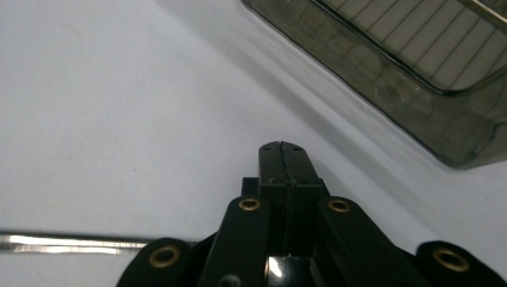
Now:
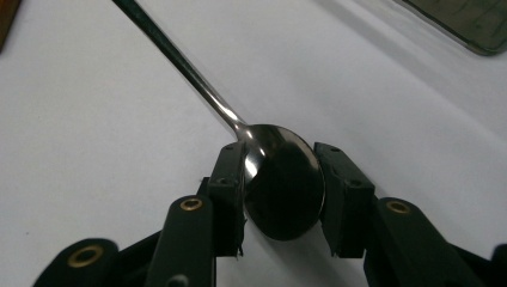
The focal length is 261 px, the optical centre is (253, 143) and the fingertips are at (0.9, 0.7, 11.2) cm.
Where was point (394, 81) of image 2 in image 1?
[367, 202]
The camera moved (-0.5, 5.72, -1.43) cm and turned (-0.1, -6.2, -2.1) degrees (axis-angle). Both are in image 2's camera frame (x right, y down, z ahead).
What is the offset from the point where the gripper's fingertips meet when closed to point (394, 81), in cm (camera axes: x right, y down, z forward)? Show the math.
Match in image 1: (367, 202)
Lens distortion: small
Corrected for the turn = (367, 202) rotated by (0.1, 6.2, 2.1) degrees = (400, 210)
Shift in y = 210 - 81 = 129 px
Pixels from centre = 210 - 143 = 67 px
Depth = (focal length * move down - pixels from centre * move ahead) / shift = (261 * 5.72 - 67 * (-1.43)) / 129 = (1492.92 - (-95.81)) / 129 = 1588.73 / 129 = 12.3 cm
Right of the camera = (x - centre x) * depth / focal length = (394 - 253) * 12.3 / 261 = 6.6 cm
Down from the camera = (y - centre y) * depth / focal length = (81 - 143) * 12.3 / 261 = -2.9 cm
From the fingertips = (right, down, depth) - fingertips = (6.6, -2.9, 12.3) - (0.9, 0.7, 11.2) = (5.7, -3.6, 1.1) cm
If I closed now, would that point be between the fingertips? no
